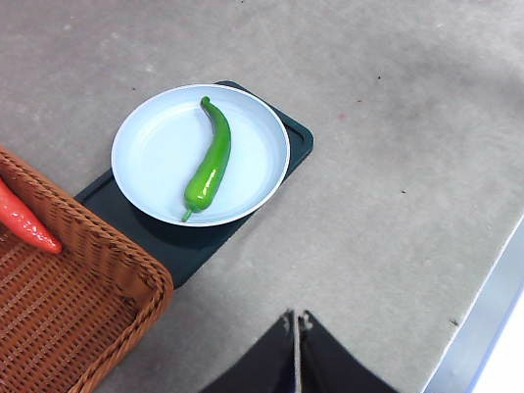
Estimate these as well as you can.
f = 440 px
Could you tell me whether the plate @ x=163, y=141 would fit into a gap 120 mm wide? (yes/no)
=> No
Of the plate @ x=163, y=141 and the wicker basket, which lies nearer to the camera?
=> The wicker basket
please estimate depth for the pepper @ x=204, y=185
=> 490 mm
